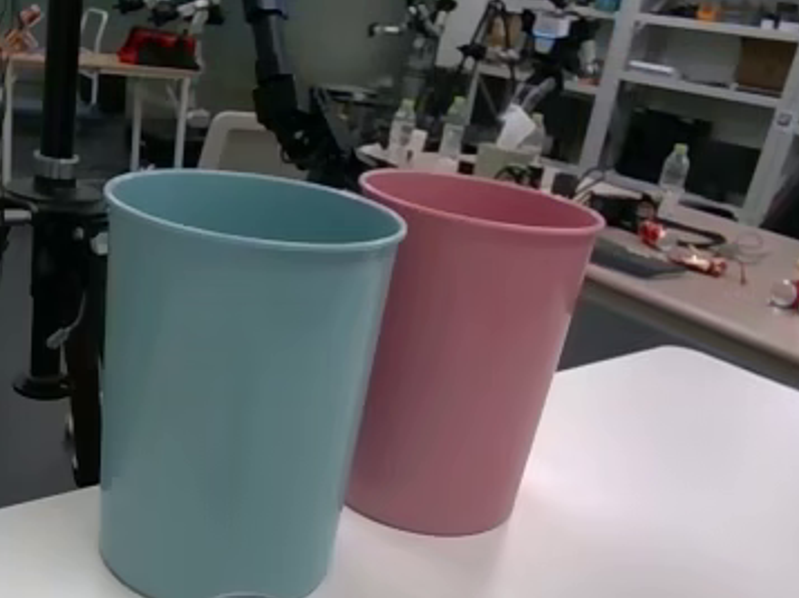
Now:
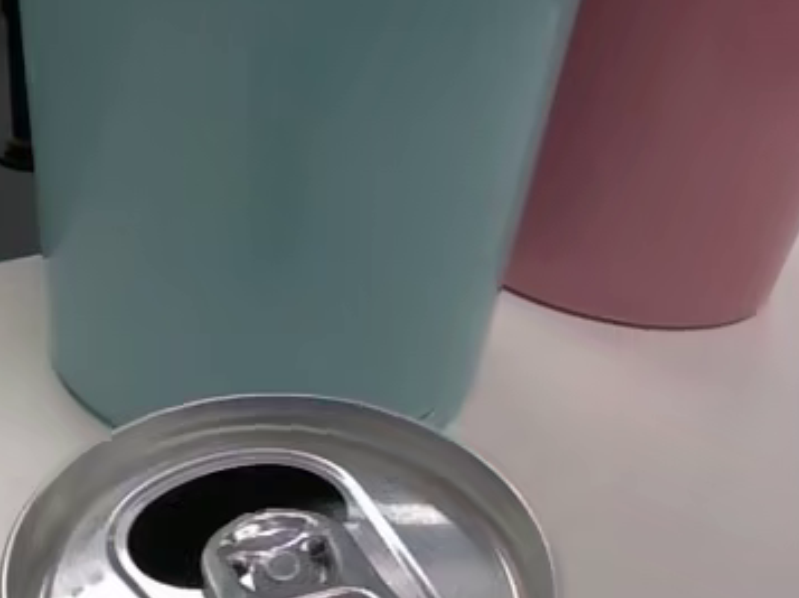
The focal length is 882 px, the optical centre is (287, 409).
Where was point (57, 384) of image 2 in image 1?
[103, 565]
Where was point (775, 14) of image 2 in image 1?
[469, 382]
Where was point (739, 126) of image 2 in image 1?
[460, 431]
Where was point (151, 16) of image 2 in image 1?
[172, 418]
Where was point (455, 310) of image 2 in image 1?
[306, 532]
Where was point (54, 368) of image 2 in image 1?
[101, 556]
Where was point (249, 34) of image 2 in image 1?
[212, 428]
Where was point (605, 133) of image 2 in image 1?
[395, 430]
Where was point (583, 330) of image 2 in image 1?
[392, 533]
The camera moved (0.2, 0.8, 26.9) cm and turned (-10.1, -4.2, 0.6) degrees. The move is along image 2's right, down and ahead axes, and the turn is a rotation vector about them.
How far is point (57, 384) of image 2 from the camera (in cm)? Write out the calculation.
Same point in image 1: (103, 565)
Lens distortion: small
Without the rotation = (103, 565) rotated by (10.1, 4.2, -0.6) degrees = (173, 408)
Parallax in x = 173 - 57 = 116 px
Pixels from centre = 173 - 287 = -114 px
Depth = (focal length * move right - pixels from centre * move ahead) / parallax = (882 * 0.2 - (-114) * 26.9) / 116 = (176.4 - (-3066.6)) / 116 = 3243 / 116 = 28.0 cm
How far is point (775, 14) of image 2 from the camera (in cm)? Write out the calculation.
Same point in image 1: (469, 382)
Lens distortion: small
Without the rotation = (469, 382) rotated by (10.1, 4.2, -0.6) degrees = (541, 219)
Parallax in x = 541 - 775 = -234 px
Pixels from centre = 541 - 287 = 254 px
Depth = (focal length * move right - pixels from centre * move ahead) / parallax = (882 * 0.2 - 254 * 26.9) / (-234) = (176.4 - 6832.6) / (-234) = -6656.2 / (-234) = 28.4 cm
